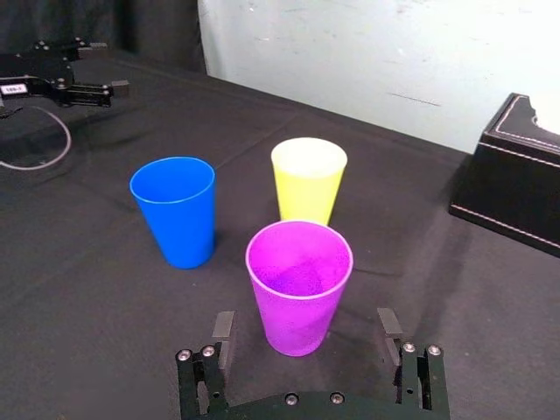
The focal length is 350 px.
Comparing how far the yellow-green cup near 309,179 and pixel 98,241 are from the camera, the nearer is the yellow-green cup near 309,179.
The blue cup near 174,210 and the yellow-green cup near 309,179 sit about 10.4 cm from each other.
In camera coordinates, the blue cup near 174,210 has a depth of 24.7 cm.
In this image, the depth of pixel 357,383 is roughly 22.8 cm.
From the viewpoint of this photo, pixel 496,360 is 24.2 cm away.
The distance between the camera and pixel 325,80 comes out to 83.1 cm.
